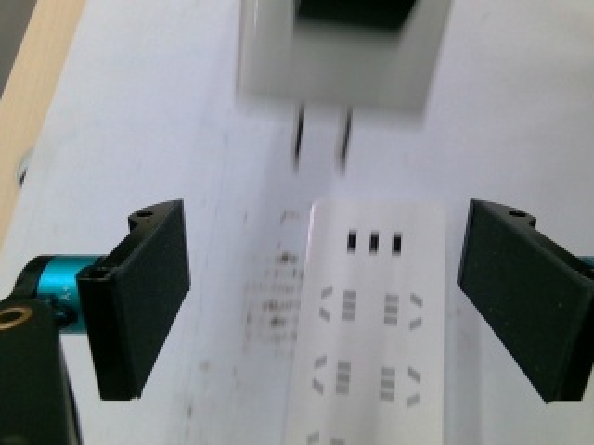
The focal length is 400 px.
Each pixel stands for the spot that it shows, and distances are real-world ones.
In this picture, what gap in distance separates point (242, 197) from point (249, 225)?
2.4cm

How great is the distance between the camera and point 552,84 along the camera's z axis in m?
0.293

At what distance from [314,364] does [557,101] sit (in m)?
0.250

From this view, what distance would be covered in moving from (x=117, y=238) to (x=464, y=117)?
0.949 feet

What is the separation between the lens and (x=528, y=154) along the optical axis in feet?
0.924

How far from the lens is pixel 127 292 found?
0.248 ft

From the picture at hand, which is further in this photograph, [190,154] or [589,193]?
[190,154]

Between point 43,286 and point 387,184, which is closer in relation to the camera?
point 43,286

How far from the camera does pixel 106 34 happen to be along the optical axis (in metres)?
0.409

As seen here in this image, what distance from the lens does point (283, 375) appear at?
0.270 meters

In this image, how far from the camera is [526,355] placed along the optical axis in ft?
0.286

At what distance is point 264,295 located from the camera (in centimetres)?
29.0

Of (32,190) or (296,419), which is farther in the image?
(32,190)

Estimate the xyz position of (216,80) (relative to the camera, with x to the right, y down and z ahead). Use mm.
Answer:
(-72, -127, 359)

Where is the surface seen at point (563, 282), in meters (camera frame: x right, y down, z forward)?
(0.050, 0.011, 0.076)

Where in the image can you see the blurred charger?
(340,56)

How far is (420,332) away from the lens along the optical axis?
234 mm

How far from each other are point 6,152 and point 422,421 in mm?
449
